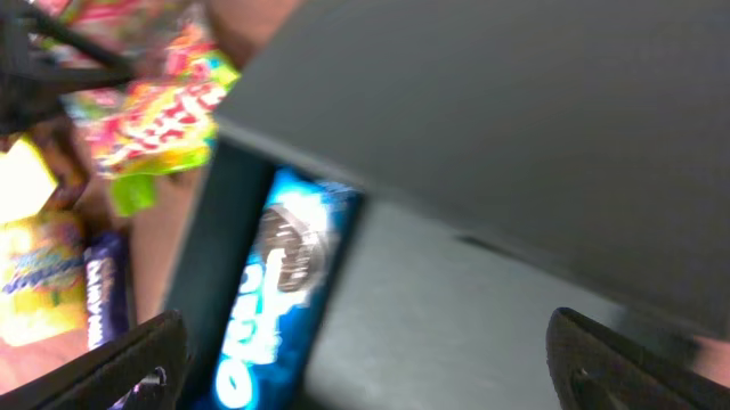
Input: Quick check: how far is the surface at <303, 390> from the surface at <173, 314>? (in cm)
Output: 17.3
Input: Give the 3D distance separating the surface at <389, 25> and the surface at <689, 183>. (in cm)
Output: 13.5
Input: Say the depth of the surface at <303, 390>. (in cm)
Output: 23.6
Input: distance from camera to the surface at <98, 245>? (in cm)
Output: 28.7
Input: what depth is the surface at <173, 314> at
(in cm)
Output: 9.1
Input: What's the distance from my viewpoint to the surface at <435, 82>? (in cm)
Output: 15.7
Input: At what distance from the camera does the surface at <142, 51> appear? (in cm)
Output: 25.6
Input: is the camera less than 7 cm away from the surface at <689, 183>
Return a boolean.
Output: false
